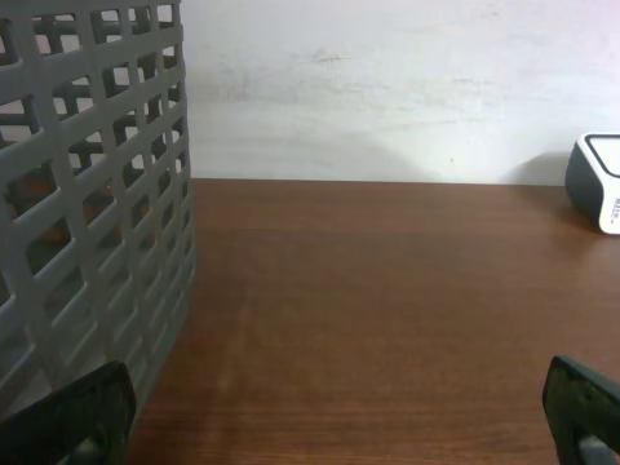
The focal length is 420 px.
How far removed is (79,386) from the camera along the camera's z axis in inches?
3.21

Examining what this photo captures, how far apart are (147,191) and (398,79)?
41.5 centimetres

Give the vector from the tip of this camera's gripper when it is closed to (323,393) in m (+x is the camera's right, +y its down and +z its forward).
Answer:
(0.004, 0.081, 0.204)

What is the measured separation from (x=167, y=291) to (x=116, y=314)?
0.078 meters

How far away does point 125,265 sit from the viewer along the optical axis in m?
0.231

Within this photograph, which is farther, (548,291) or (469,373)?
(548,291)

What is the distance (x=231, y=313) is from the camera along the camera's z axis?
37.8 centimetres

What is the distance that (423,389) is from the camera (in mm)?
296

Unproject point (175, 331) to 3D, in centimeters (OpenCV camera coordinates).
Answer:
(-10.7, 7.9, 34.3)

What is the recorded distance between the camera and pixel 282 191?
0.598 metres

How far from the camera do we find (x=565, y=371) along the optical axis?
3.29 inches

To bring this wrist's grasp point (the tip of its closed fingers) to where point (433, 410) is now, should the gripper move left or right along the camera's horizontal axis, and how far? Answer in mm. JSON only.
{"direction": "right", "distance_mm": 78}

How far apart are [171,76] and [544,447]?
1.088ft

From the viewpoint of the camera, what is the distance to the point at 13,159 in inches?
5.59

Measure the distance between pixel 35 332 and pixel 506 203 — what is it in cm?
54.2

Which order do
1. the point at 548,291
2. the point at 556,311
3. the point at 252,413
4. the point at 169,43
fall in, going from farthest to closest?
1. the point at 548,291
2. the point at 556,311
3. the point at 252,413
4. the point at 169,43

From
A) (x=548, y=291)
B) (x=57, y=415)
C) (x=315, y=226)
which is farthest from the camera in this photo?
(x=315, y=226)

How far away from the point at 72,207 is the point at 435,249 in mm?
368

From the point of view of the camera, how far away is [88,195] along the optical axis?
186mm

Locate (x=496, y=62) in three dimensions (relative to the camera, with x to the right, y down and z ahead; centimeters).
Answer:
(24.5, -22.3, 53.0)

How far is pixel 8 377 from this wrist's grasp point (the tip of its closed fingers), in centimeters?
11.7

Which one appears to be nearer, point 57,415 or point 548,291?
point 57,415

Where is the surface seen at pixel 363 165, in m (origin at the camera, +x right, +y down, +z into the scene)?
(0.080, -0.099, 0.619)

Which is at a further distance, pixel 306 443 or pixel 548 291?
pixel 548 291

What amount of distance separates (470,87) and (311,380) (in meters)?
0.443

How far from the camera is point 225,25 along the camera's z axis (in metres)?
0.547

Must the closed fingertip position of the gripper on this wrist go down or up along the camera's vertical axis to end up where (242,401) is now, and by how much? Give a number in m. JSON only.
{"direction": "down", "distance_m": 0.084}
